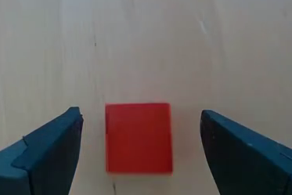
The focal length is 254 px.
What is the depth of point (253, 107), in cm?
13.2
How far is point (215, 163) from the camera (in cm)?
9.2
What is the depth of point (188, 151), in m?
0.133
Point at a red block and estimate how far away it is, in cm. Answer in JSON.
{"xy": [139, 138], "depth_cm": 11.7}
